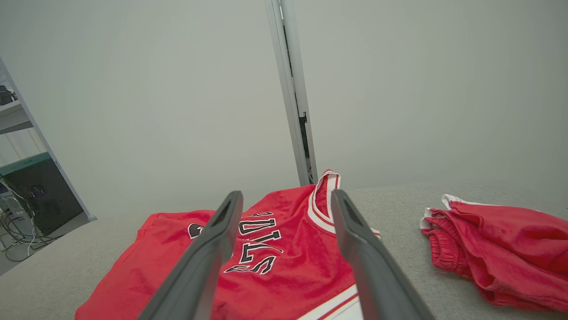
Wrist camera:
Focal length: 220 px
From where the picture was taken, the point at 132,279 is about 279 mm away.
Going straight from the point at 132,279 to the point at 207,284 covers 293 mm.
In camera coordinates, the point at 280,233 has a depth of 309 mm.
The camera is separated from the point at 207,284 by 66 mm.
Relative to the camera, the point at 169,138 sits at a depth of 762 mm.
In camera coordinates, the point at 71,260 has a depth of 395 mm.
The camera depth at the point at 389,72 is 600 mm.
